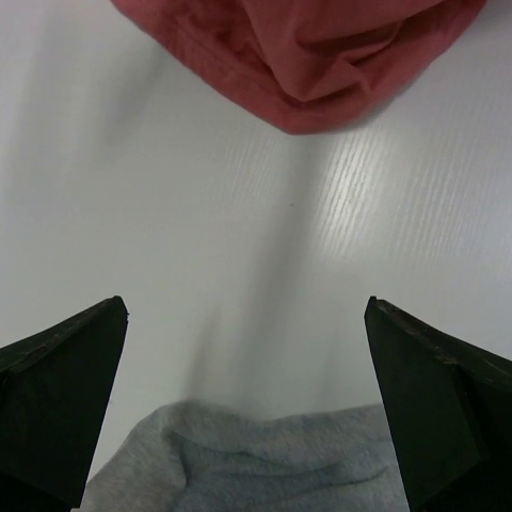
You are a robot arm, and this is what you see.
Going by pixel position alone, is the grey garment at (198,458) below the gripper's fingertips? Yes.
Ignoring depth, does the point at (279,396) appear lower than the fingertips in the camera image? Yes.
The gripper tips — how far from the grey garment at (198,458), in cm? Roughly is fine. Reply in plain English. 22 cm from the fingertips.
